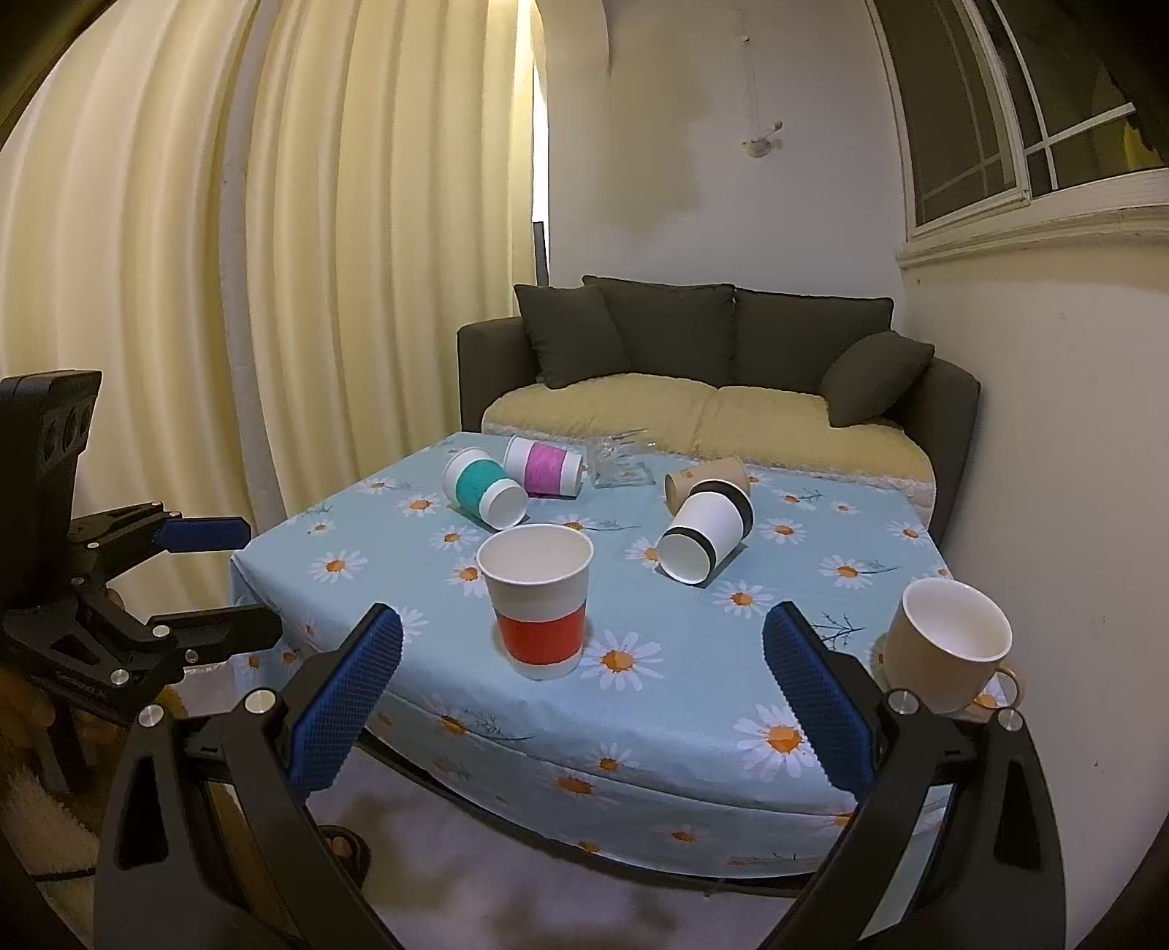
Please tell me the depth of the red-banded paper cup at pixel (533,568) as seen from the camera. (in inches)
11 inches
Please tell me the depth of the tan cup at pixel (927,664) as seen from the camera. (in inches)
8 inches
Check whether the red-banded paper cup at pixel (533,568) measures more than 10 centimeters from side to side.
no
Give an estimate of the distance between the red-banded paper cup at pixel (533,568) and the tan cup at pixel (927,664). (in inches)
11 inches
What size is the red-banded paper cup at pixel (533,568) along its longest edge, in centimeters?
11 centimeters
